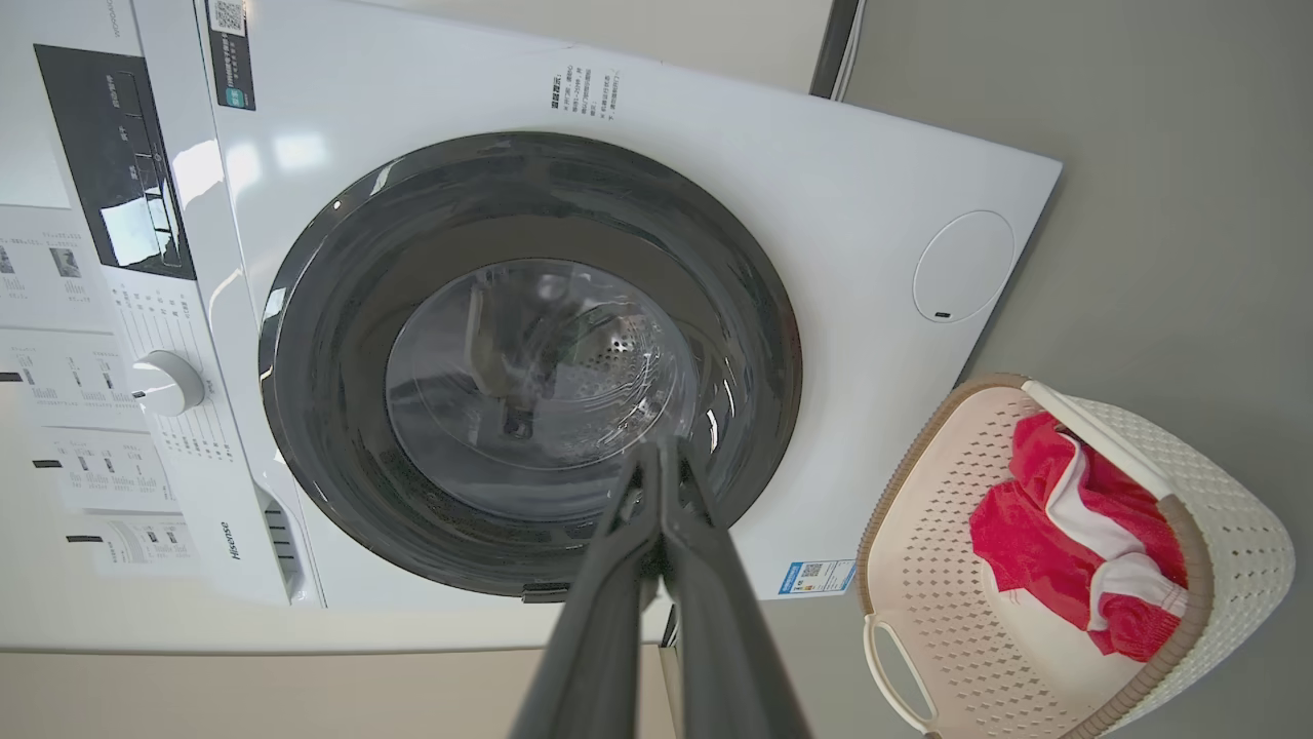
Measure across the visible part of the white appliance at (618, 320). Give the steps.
Real span ≈ 85.6 cm
Endpoints: (111, 291), (974, 341)
Span in the image = √((974 − 111)² + (341 − 291)²) = 864 px
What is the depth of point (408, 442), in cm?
52.1
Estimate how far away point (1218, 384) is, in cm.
36.1
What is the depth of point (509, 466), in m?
0.579
